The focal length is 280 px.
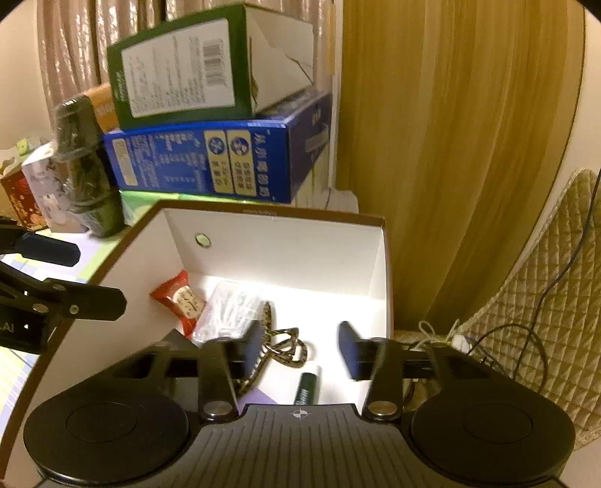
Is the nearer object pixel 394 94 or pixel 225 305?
pixel 225 305

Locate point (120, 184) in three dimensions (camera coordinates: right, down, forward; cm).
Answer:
(-27.0, -11.4, 35.2)

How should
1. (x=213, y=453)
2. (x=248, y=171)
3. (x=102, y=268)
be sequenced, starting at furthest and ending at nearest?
(x=248, y=171) > (x=102, y=268) > (x=213, y=453)

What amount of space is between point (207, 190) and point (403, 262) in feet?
1.55

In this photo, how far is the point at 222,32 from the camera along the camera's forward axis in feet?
0.62

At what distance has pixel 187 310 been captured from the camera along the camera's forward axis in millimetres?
286

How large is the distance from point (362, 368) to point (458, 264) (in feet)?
2.05

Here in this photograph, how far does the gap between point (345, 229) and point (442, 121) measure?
0.32 m

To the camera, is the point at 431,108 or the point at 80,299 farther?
the point at 431,108

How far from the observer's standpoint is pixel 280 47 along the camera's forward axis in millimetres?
266

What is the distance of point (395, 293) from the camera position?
691 mm

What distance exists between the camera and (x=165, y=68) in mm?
223

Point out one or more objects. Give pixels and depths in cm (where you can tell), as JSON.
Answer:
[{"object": "red candy packet", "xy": [180, 296], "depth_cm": 28.6}, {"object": "clear plastic case", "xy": [229, 311]}, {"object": "patterned lanyard", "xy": [285, 345], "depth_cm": 27.9}, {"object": "green tube", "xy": [308, 384], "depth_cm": 23.9}]

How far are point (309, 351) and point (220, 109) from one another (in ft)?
0.87

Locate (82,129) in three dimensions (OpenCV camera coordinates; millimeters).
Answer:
(-314, -190, 283)

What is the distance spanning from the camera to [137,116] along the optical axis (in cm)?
27.1

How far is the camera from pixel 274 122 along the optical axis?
9.71 inches

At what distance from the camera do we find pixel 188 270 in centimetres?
35.5
